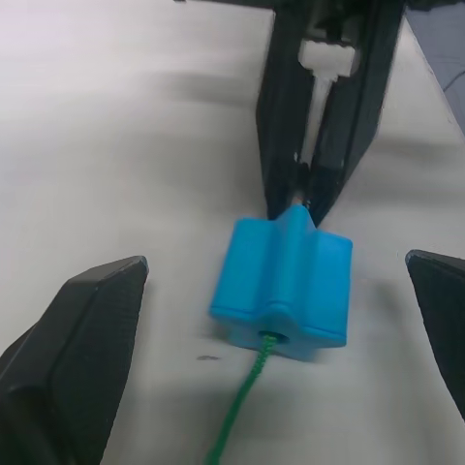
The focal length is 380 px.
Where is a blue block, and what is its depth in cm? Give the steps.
Position in the image: (285, 280)
Endpoints: (223, 265), (349, 293)
Span in the image = sqrt((349 - 223)^2 + (293 - 265)^2) = 129 px
Real span: about 3.2 cm
Depth = focal length * real span / span in the image = 380 * 3.2 / 129 = 9.4 cm
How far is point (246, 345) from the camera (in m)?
0.103
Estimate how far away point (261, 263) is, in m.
0.097
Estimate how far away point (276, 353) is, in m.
0.103
